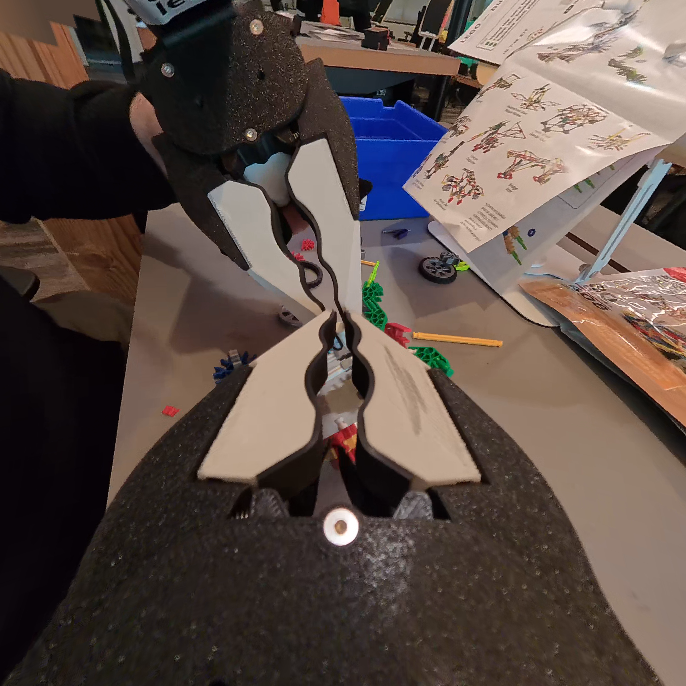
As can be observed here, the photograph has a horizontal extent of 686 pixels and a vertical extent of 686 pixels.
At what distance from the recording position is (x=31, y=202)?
0.863 ft

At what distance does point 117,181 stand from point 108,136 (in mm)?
36

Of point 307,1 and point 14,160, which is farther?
point 307,1

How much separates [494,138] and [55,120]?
0.356 metres

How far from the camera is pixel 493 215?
0.724 feet

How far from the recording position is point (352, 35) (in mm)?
965

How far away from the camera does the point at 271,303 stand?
0.944 ft

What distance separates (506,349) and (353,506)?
0.204 m

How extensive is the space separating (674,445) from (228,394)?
1.090ft

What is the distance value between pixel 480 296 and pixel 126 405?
349 millimetres

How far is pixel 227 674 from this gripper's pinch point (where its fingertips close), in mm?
130

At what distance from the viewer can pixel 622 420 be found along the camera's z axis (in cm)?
23.6

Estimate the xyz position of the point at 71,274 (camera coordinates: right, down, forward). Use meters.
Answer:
(-1.246, -0.312, 1.320)

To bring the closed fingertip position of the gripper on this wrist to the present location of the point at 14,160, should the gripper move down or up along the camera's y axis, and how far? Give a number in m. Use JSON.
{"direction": "up", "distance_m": 0.135}

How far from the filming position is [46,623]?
177 millimetres

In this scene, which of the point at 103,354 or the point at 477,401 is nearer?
the point at 477,401

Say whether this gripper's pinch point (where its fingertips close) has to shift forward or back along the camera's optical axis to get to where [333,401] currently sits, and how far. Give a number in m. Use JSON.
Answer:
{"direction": "forward", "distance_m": 0.071}

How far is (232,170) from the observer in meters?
0.141

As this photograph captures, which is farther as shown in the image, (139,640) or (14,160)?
(14,160)

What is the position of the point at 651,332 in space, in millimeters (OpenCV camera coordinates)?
(324, -11, 302)

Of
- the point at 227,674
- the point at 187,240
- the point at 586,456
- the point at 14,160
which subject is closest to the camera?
the point at 227,674

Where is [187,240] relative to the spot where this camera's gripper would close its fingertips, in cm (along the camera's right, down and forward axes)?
(-18.6, -10.7, 19.0)

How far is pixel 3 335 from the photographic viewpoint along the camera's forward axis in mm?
191

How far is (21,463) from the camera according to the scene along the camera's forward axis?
0.560ft

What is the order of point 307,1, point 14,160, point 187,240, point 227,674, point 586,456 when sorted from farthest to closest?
point 307,1 > point 187,240 > point 14,160 > point 586,456 > point 227,674

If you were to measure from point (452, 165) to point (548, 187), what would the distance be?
0.097 metres

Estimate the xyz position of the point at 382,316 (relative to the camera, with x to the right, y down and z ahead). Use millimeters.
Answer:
(37, -25, 271)
